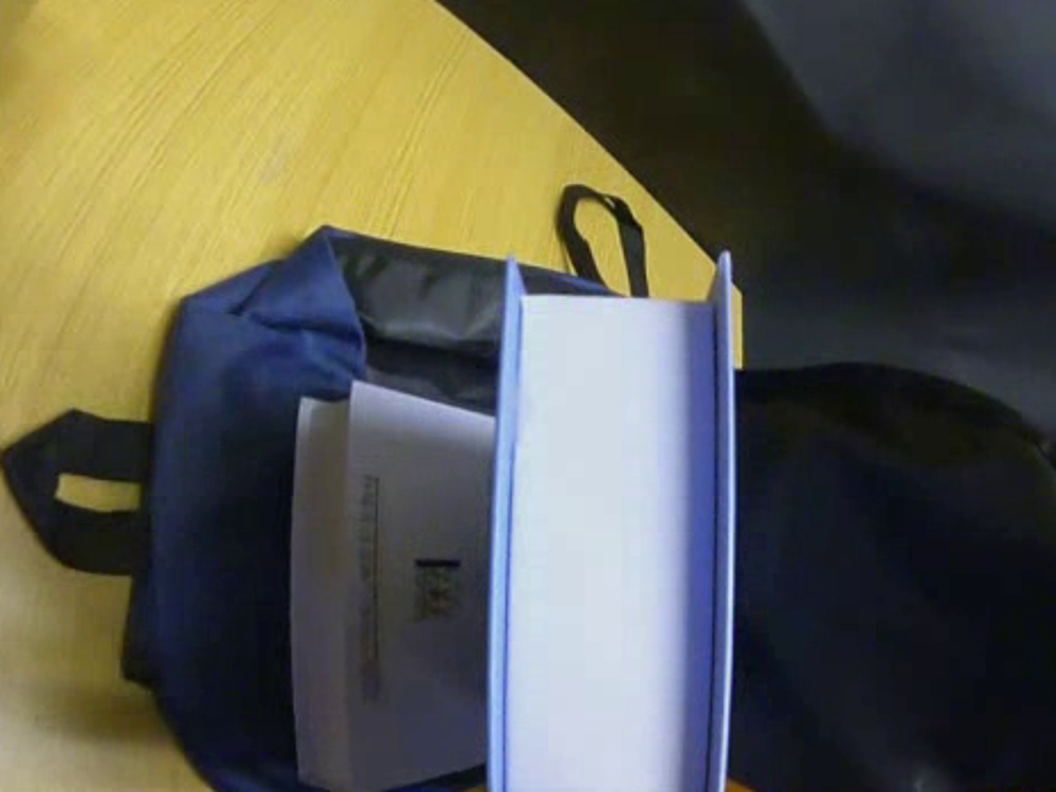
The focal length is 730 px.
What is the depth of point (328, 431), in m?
0.258
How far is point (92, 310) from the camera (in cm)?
21.5
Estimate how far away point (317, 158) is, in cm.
30.6
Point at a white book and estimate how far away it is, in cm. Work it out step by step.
Position in the image: (615, 367)
Edges: (490, 675), (729, 678)
Size in pixels = √((729 − 490)² + (678 − 675)²) = 239 px
Actual size ≈ 4.0 cm
Distance from the camera = focal length × actual size / size in pixels = 730 × 4.0 / 239 = 12.2 cm
